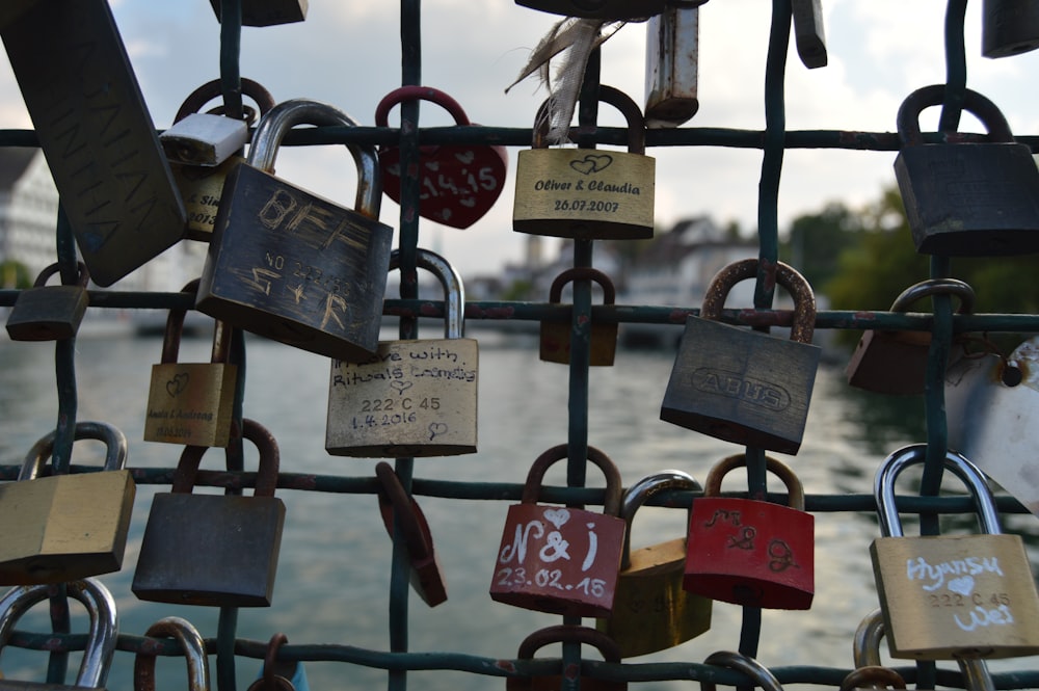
| camera depth of the padlock at pixel (x=299, y=249) | 42.4 centimetres. |
| camera depth of the red padlock at pixel (x=561, y=548) | 42.9 centimetres. |
| camera-to-gold padlock at pixel (x=587, y=184) distance | 43.8 centimetres. |
| the heart-shaped red padlock at pixel (x=445, y=166) observed depth | 47.5 centimetres. |
| lens-to-padlock shackle at pixel (x=317, y=117) distance | 45.5 centimetres. |
| the point at (x=87, y=151) camera distance | 43.8 centimetres. |
| range to the point at (x=69, y=204) | 44.1 centimetres. |
